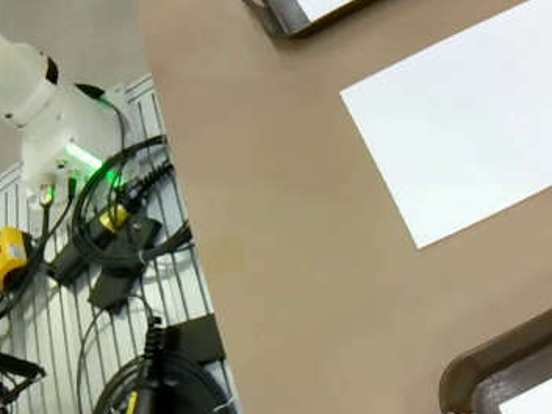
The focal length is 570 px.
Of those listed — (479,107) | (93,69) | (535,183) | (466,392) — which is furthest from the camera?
(93,69)

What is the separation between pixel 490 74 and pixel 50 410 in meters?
0.73

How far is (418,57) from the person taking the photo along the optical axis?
0.58 m

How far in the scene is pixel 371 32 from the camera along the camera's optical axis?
2.071 ft

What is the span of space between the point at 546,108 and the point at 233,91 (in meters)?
0.36

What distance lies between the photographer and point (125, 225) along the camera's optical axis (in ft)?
2.72

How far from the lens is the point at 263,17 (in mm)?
693

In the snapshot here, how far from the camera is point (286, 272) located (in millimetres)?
529

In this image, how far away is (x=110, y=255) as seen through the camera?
2.584 feet

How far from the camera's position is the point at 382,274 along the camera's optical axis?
1.600ft

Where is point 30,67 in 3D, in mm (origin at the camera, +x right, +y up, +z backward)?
(-364, 214, -775)

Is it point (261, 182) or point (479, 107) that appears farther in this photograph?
point (261, 182)

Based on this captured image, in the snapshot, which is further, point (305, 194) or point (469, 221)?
point (305, 194)

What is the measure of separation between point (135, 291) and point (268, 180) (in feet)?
1.01

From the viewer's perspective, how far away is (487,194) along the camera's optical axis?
0.48 m

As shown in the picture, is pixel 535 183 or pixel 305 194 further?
pixel 305 194

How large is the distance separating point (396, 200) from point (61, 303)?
0.57 metres

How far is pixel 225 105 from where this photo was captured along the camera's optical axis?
67.3 cm

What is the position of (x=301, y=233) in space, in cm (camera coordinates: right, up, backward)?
(2.4, -2.5, -54.3)

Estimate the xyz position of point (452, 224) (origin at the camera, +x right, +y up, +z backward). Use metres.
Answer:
(0.155, -0.013, -0.481)

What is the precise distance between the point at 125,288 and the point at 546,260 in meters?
0.57

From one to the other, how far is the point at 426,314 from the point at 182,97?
426 millimetres

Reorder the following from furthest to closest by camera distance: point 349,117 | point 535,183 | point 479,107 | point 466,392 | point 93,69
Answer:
1. point 93,69
2. point 349,117
3. point 479,107
4. point 535,183
5. point 466,392
